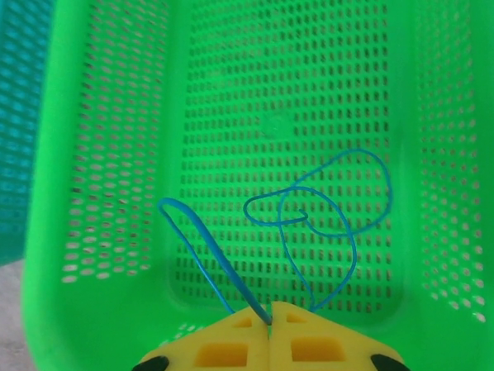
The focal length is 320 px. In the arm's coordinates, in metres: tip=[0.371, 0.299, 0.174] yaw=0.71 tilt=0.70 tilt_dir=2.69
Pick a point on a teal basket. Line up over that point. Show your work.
Teal basket: at (25, 18)
Where the gripper would land: (332, 283)
Gap right in the image ≈ -0.207 m
Gap up in the image ≈ 0.201 m
Image right, in the arm's axes = (cos(yaw), sin(yaw)) = (cos(0.71), sin(0.71)) = (0.758, 0.652)
Image up, in the arm's axes = (-sin(yaw), cos(yaw)) = (-0.652, 0.758)
Move = gap right × image right + gap up × image up = -0.207 × (0.758, 0.652) + 0.201 × (-0.652, 0.758) = (-0.288, 0.017) m
New position = tip + move = (0.371, 0.299) + (-0.288, 0.017) = (0.083, 0.316) m
Length of the move = √((-0.288)² + 0.017²) = 0.289 m
Lined up to begin with (within 0.02 m)? 0.289 ≥ 0.02, so no
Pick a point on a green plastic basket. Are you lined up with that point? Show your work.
Green plastic basket: at (204, 103)
Where the gripper would land: (332, 283)
Gap right in the image ≈ -0.100 m
Gap up in the image ≈ 0.152 m
Image right, in the arm's axes = (cos(yaw), sin(yaw)) = (cos(0.71), sin(0.71)) = (0.758, 0.652)
Image up, in the arm's axes = (-sin(yaw), cos(yaw)) = (-0.652, 0.758)
Move = gap right × image right + gap up × image up = -0.100 × (0.758, 0.652) + 0.152 × (-0.652, 0.758) = (-0.175, 0.050) m
New position = tip + move = (0.371, 0.299) + (-0.175, 0.050) = (0.196, 0.349) m
Length of the move = √((-0.175)² + 0.050²) = 0.182 m
Lined up (within 0.02 m)? 0.182 ≥ 0.02, so no
